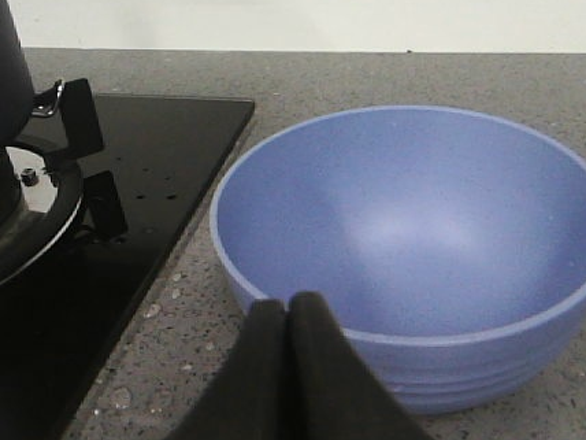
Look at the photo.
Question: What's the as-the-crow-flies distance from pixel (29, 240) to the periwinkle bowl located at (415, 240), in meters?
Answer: Roughly 0.198m.

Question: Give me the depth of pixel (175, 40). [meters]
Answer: Roughly 0.592m.

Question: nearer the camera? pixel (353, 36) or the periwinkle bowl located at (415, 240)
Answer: The periwinkle bowl located at (415, 240).

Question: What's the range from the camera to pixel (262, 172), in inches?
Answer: Roughly 11.8in.

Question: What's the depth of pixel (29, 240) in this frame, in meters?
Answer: Roughly 0.352m.

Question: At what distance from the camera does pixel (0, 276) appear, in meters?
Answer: Roughly 0.334m.

